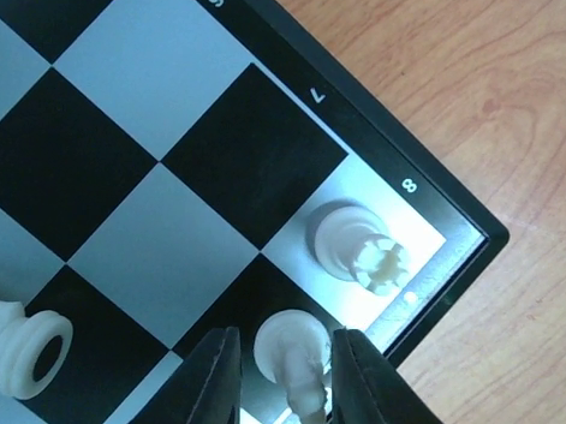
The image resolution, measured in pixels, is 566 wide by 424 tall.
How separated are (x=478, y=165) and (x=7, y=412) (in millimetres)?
136

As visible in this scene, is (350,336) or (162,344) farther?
(162,344)

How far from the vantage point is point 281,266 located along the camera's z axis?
0.114 meters

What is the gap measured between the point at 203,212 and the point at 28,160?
0.041 m

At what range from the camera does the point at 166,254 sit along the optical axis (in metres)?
0.110

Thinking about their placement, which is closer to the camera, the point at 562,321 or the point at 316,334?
the point at 316,334

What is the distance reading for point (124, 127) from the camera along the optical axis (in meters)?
0.106

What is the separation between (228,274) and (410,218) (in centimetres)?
4.6

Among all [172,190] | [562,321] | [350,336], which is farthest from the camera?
[562,321]

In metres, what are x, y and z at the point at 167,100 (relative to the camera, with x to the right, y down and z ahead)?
(-0.026, -0.026, 0.106)

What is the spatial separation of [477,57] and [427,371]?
92mm

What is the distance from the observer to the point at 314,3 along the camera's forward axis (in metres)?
0.123

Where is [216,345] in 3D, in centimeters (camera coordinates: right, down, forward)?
(-1.2, 2.4, 8.6)

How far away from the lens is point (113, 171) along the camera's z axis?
107 millimetres

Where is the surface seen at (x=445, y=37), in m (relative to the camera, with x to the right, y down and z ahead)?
(0.045, -0.049, 0.128)

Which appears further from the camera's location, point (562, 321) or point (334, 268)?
point (562, 321)

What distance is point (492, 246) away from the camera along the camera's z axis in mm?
120

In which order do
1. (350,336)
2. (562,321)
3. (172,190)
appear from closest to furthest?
(350,336), (172,190), (562,321)

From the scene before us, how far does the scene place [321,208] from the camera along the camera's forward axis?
0.371ft

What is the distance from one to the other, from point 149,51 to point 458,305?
108 millimetres

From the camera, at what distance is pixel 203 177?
0.358 ft

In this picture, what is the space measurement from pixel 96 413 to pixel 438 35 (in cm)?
13.1

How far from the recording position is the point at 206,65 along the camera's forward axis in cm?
10.6
